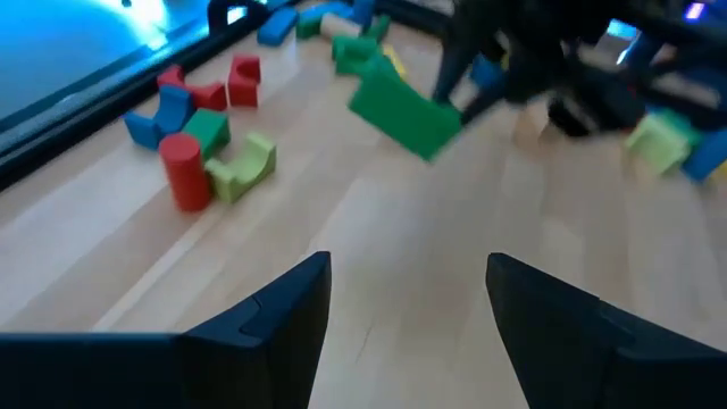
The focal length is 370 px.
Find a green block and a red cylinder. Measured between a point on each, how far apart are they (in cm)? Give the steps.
Green block: at (420, 124), depth ~ 20.9 cm
Red cylinder: at (180, 152), depth ~ 27.2 cm
Offset in the image plane ~ 17.0 cm
Depth offset = 27.2 - 20.9 = 6.3 cm
Total distance = sqrt(offset in the image plane**2 + depth offset**2) = sqrt(17.0**2 + 6.3**2) = 18.1 cm
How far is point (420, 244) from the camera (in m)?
0.33
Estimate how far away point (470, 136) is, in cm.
44.1
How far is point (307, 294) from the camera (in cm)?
7.9
